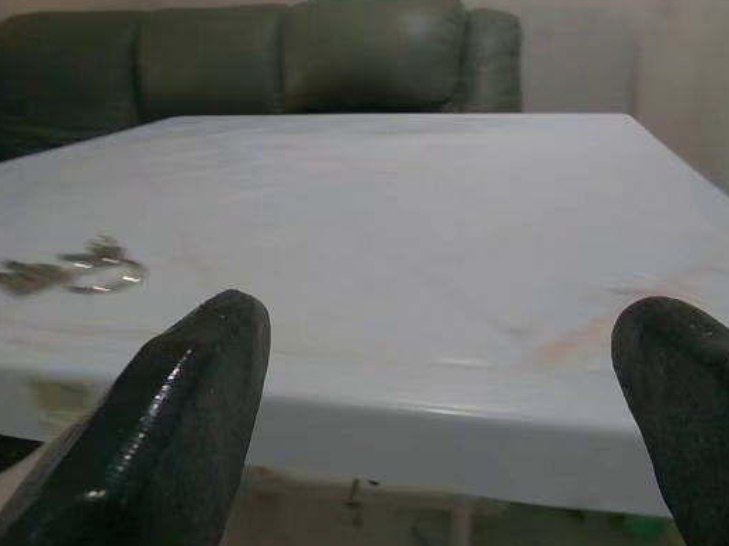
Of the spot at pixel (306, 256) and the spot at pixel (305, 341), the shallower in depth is the spot at pixel (305, 341).
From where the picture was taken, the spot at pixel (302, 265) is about 350mm away.
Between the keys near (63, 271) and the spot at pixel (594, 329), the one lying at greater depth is the keys near (63, 271).
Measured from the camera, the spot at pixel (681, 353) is 78mm away.
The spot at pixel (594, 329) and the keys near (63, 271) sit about 302mm from each other.
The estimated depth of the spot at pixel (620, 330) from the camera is 101mm.
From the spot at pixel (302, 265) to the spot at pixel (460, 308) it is 111mm.
